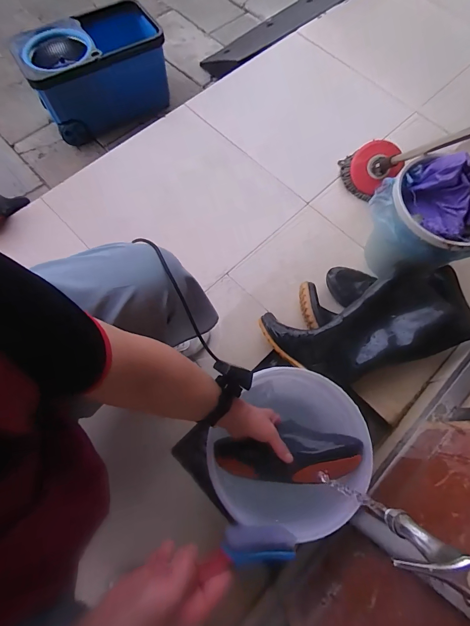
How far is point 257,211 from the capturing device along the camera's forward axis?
1.072 m

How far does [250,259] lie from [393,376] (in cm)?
52.7

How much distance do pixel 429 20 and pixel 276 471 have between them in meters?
1.960

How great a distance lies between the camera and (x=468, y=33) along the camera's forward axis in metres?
1.482

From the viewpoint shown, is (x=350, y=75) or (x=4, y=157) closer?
(x=4, y=157)

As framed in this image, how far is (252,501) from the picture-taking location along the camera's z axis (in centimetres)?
63.2

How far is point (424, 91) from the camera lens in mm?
1608

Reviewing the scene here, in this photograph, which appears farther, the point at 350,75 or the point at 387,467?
the point at 350,75

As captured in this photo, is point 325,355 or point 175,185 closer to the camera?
point 325,355

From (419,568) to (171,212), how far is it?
39.58 inches

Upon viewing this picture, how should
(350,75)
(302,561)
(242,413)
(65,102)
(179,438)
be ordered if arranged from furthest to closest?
(350,75) → (65,102) → (179,438) → (302,561) → (242,413)

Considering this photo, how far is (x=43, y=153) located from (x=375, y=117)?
4.423 feet

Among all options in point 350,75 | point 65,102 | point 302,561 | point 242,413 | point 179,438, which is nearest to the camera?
point 242,413

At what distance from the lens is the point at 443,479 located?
0.538 meters

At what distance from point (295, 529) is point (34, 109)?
4.781 feet

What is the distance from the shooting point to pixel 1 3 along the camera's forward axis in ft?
3.995

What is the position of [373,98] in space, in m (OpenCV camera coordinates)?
(0.590, -0.914, 1.421)

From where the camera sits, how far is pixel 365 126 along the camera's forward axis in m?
1.494

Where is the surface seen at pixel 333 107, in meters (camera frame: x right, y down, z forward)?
(0.429, -0.894, 1.454)

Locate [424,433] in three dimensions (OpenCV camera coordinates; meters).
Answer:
(0.398, 0.254, 0.703)

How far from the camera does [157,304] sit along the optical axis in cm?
47.2

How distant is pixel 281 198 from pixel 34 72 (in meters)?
0.791

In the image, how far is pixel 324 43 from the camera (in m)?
1.489
